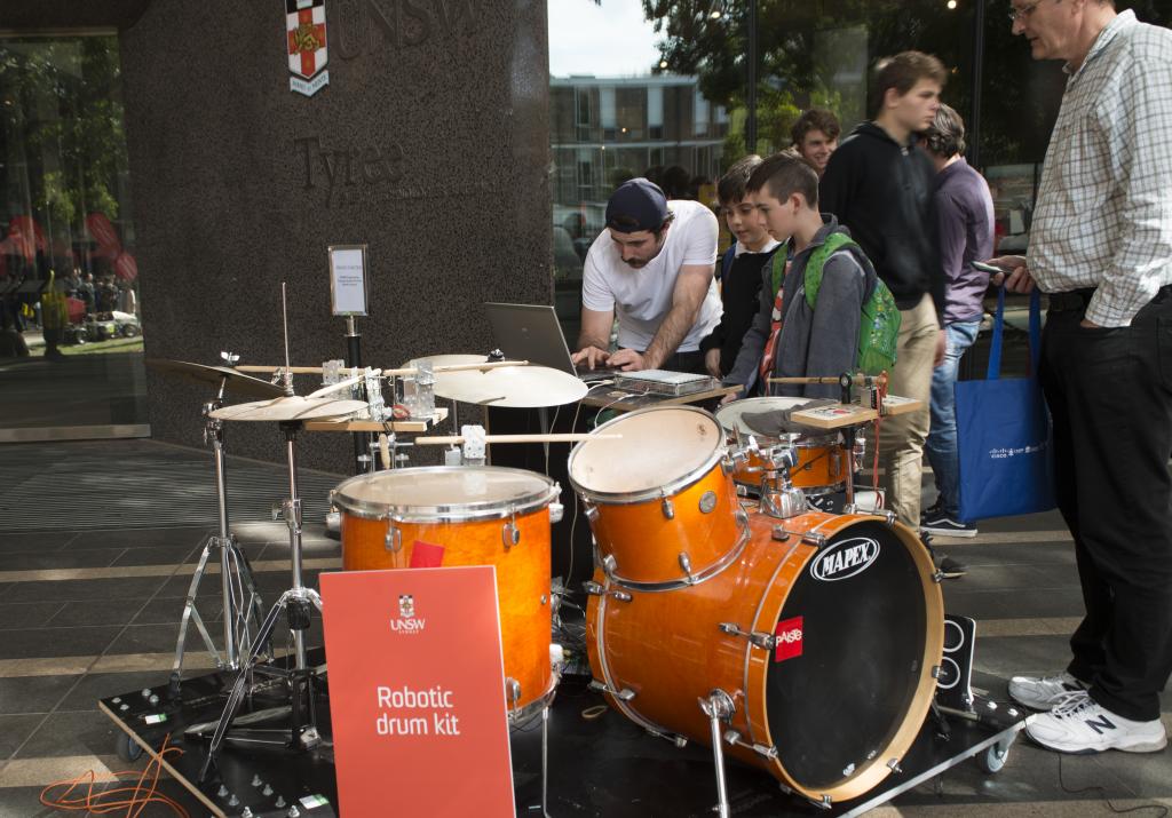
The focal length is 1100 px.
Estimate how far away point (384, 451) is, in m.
3.01
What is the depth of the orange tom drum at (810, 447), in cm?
325.0
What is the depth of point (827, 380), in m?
3.21
